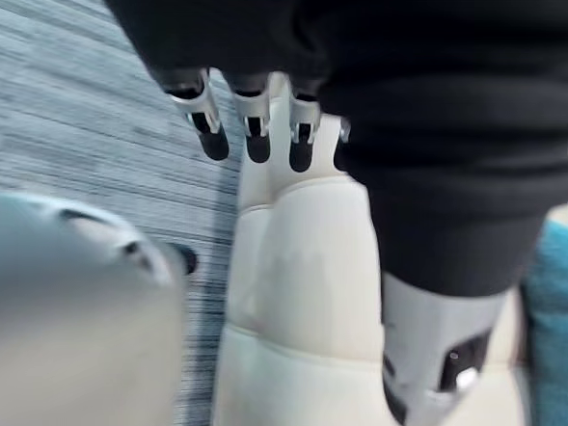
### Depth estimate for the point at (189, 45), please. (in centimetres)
7.3cm

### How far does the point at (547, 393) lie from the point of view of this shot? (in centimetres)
32.8cm

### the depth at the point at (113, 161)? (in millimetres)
599mm

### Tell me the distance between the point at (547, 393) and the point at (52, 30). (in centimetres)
102.4cm

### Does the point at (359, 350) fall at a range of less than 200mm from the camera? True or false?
False

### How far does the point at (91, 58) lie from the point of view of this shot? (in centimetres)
63.6cm

